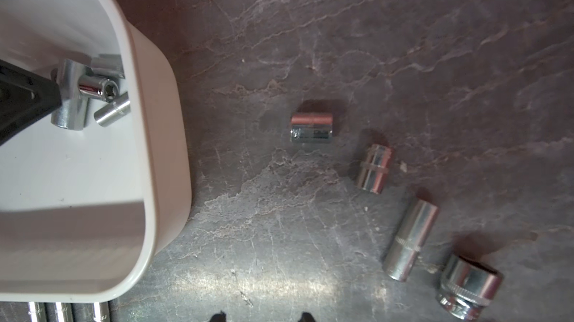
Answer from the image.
Would shoving the short socket at (471, 281) leftward bring it closer to the middle of the picture?
yes
Which is safer from a crop that removes the top part of the photo, the thin socket at (415, 225) or the short socket at (471, 281)?
the short socket
